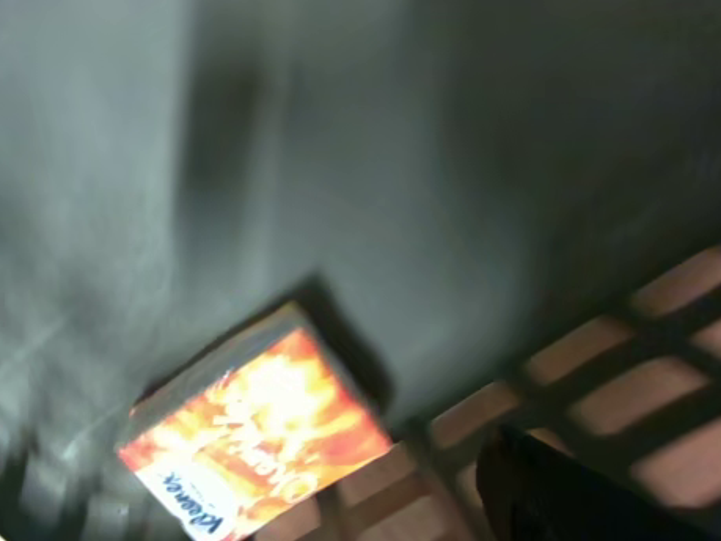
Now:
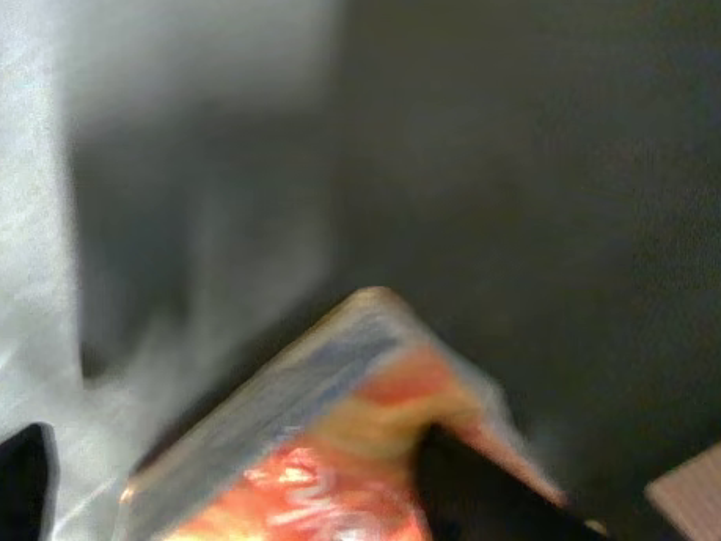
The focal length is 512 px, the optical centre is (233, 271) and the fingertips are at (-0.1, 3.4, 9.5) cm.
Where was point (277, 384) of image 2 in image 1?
[233, 345]
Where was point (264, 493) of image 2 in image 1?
[213, 404]
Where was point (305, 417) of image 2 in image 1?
[241, 363]
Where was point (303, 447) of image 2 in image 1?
[238, 380]
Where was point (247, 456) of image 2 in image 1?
[208, 383]
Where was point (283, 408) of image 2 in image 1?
[232, 357]
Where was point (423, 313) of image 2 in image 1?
[317, 322]
